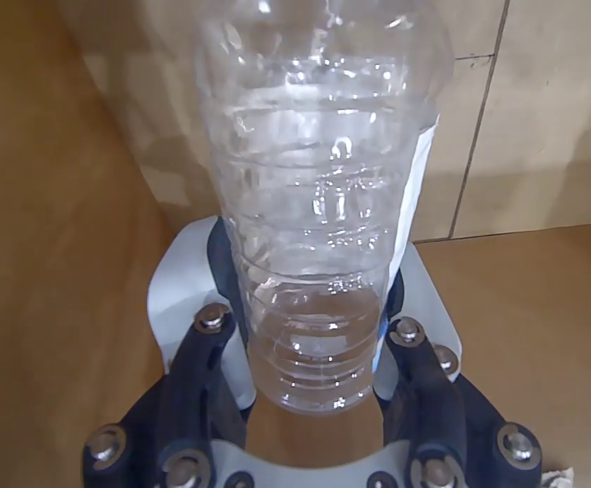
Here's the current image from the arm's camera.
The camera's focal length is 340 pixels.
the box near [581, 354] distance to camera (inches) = 6.0
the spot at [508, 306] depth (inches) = 7.0
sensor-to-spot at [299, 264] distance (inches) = 3.5
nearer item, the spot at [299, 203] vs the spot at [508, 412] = spot at [299, 203]
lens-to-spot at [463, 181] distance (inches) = 7.5
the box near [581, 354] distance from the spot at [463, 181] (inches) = 4.2
